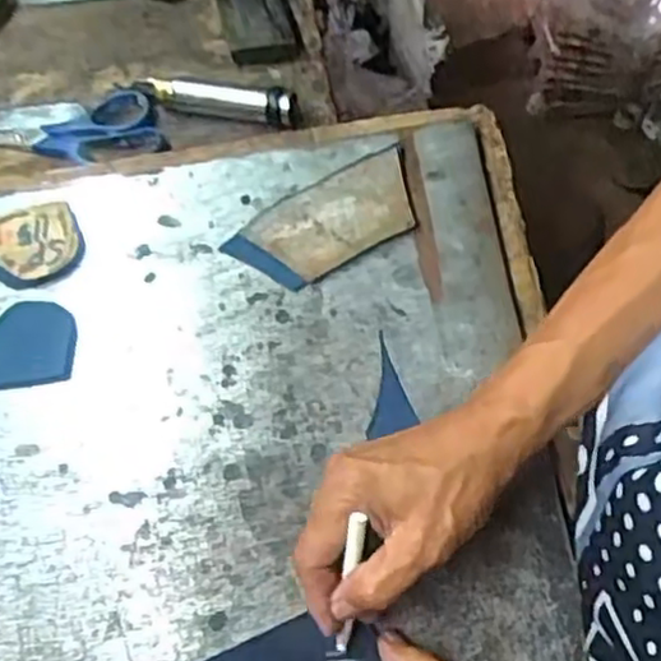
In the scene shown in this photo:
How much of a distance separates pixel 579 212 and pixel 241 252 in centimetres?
120.7

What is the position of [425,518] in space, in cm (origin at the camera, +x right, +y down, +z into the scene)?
(4.5, 8.9, 38.1)

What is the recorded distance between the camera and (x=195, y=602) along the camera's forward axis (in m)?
0.45

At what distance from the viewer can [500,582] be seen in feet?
1.44

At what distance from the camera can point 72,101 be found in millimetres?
690

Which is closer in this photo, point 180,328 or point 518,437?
point 518,437

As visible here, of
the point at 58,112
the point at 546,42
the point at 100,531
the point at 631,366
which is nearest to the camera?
the point at 631,366

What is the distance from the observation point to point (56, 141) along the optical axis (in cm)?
66.2

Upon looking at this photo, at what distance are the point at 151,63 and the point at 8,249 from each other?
21.2 cm

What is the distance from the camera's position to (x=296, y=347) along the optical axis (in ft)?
1.73

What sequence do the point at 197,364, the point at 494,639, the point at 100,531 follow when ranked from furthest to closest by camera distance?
the point at 197,364 → the point at 100,531 → the point at 494,639

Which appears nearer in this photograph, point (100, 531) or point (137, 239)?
point (100, 531)

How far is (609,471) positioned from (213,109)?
1.430 ft

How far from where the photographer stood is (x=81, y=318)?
55.8 cm

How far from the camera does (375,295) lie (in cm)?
53.7

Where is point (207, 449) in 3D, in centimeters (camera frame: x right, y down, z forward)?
(-7.2, 7.2, 49.8)

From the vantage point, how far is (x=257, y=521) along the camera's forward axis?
0.47m

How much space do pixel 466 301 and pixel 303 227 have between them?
4.69 inches

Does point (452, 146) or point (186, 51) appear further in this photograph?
point (186, 51)

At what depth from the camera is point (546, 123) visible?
1.78 metres

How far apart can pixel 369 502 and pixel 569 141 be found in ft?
4.97

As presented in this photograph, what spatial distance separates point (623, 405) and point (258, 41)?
0.45 metres

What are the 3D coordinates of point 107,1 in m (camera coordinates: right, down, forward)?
(-0.178, -0.266, 0.742)
